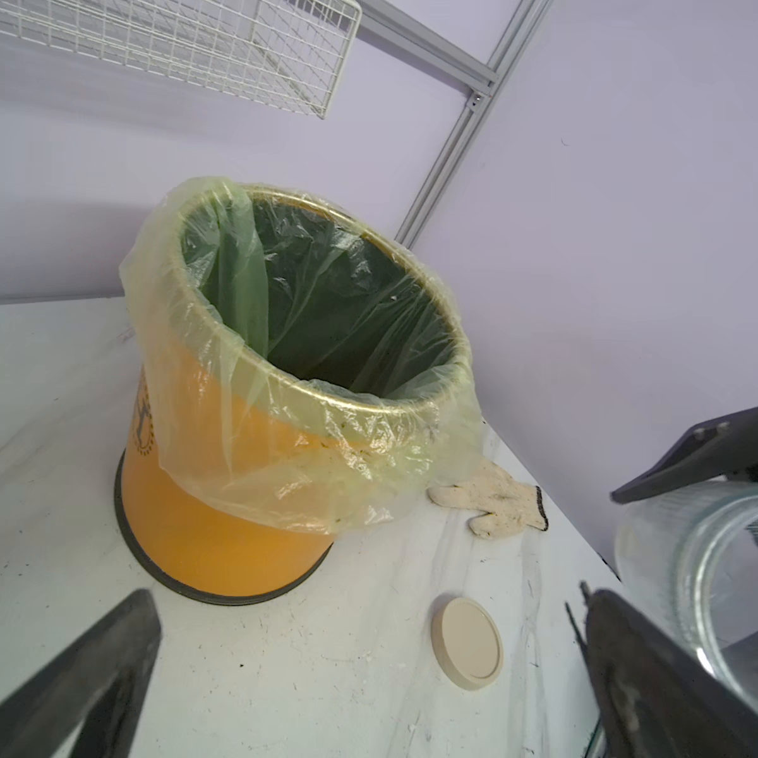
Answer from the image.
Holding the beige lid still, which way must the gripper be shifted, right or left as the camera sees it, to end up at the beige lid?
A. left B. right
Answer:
B
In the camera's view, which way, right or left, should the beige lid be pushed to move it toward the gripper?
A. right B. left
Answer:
B
